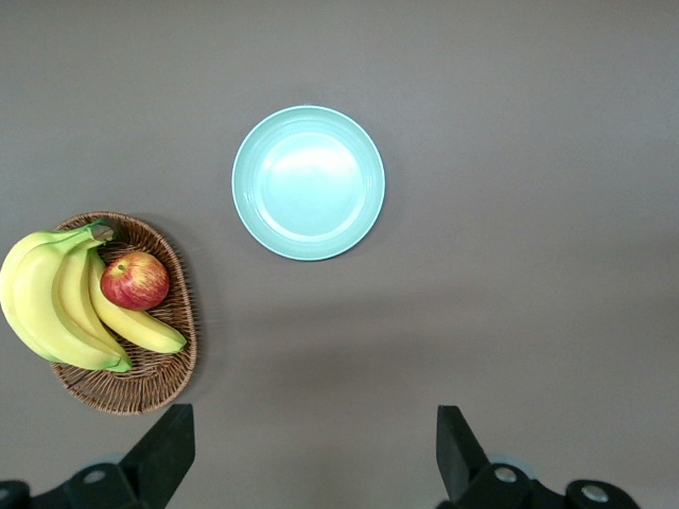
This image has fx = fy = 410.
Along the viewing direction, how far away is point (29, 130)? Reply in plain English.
54.3 centimeters from the camera.
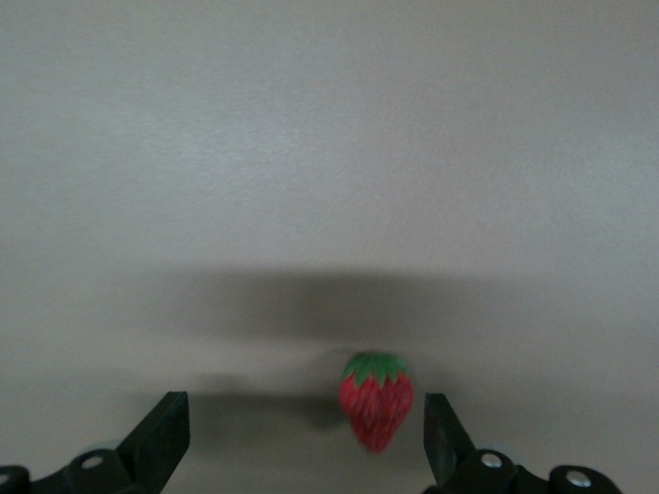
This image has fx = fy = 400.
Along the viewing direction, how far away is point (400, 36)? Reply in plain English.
17.8 centimeters from the camera.
